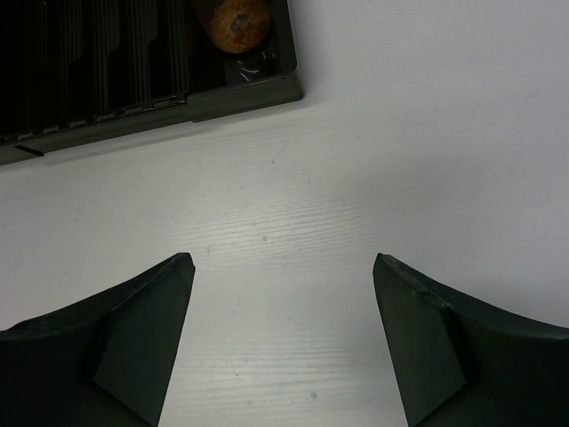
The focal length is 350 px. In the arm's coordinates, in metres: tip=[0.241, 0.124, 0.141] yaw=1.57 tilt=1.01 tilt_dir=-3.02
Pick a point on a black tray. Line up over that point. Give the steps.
Black tray: pixel (95, 70)
Spot straight below the gripper: (318, 262)
Offset right in the picture ≈ -0.222 m
Offset up in the picture ≈ 0.193 m
Picture right, in the arm's axes = (cos(yaw), sin(yaw)) = (cos(1.57), sin(1.57)) = (0.001, 1.000)
Picture up, in the arm's axes = (-sin(yaw), cos(yaw)) = (-1.000, 0.001)
Move = offset right × picture right + offset up × picture up = -0.222 × (0.001, 1.000) + 0.193 × (-1.000, 0.001) = (-0.193, -0.222) m
Target = tip + move = (0.241, 0.124) + (-0.193, -0.222) = (0.048, -0.098) m
Length of the move = √((-0.193)² + (-0.222)²) = 0.294 m
Already lined up (within 0.02 m)? 0.294 ≥ 0.02, so no
